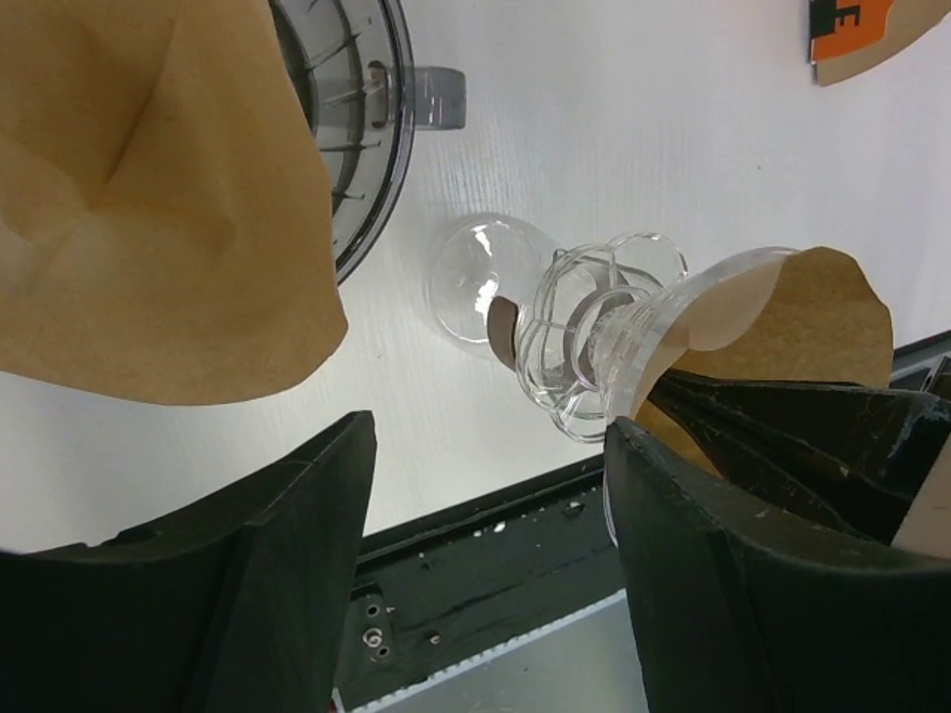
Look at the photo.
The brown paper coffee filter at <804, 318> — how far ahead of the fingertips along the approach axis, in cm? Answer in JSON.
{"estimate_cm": 4.3}
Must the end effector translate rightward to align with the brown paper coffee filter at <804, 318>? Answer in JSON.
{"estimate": true}
